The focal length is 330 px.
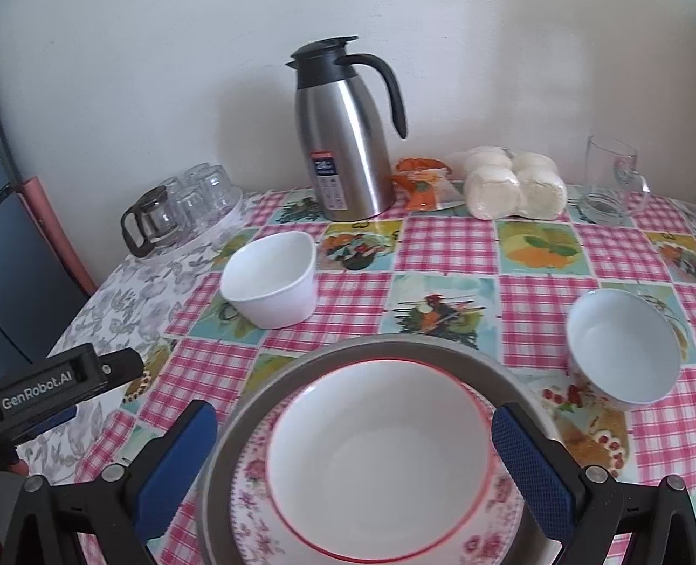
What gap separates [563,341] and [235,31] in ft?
2.368

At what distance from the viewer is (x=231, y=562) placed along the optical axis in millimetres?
134

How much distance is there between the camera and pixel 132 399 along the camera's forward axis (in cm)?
32.4

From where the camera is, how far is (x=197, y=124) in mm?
642

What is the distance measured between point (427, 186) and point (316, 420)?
371mm

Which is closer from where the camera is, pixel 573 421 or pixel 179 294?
pixel 573 421

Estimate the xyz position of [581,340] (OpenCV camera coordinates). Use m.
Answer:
(0.194, 0.045, 0.223)

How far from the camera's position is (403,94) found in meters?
0.504

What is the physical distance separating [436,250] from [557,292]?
157 millimetres

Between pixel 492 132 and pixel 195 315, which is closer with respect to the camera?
pixel 195 315

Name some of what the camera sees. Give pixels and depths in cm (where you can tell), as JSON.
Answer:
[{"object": "orange packet", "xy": [421, 185], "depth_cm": 45.5}, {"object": "glass mug", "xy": [610, 180]}, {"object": "grey metal pan", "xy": [400, 347], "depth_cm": 24.3}, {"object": "flower-sided bowl", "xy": [621, 345], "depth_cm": 21.1}, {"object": "pink-flowered plate", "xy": [264, 510], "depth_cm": 17.7}, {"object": "red-rimmed white bowl", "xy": [384, 457], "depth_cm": 19.9}]

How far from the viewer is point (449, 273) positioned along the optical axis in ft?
1.202

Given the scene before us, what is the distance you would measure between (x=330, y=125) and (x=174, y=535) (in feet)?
1.644

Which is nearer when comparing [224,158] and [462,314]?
[462,314]

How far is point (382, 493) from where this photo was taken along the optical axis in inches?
7.11

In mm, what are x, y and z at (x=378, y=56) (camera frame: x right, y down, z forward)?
(51, -388, 468)

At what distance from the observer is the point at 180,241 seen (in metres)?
0.584

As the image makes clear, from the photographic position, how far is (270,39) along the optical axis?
1.583 feet
